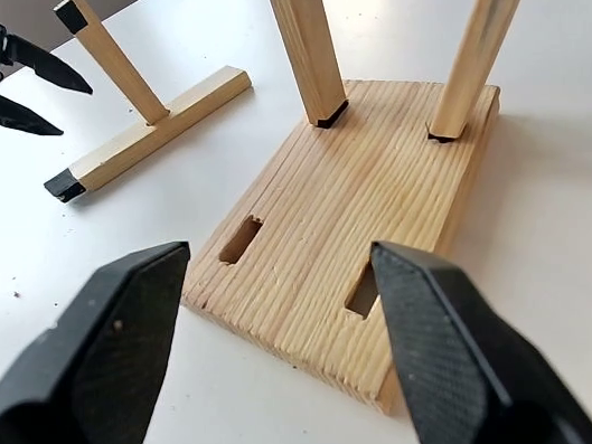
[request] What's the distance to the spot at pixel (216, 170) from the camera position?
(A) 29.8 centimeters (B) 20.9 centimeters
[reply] A
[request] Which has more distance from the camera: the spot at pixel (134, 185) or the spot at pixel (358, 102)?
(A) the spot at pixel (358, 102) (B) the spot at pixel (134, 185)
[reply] B
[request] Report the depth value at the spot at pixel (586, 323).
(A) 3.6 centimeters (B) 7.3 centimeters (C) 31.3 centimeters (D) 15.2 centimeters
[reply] D
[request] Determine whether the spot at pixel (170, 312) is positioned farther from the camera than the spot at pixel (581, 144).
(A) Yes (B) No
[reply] B
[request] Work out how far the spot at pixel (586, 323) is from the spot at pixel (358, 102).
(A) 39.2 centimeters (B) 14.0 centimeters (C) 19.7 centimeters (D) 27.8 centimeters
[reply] C
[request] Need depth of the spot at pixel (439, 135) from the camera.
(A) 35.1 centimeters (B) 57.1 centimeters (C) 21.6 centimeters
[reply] C
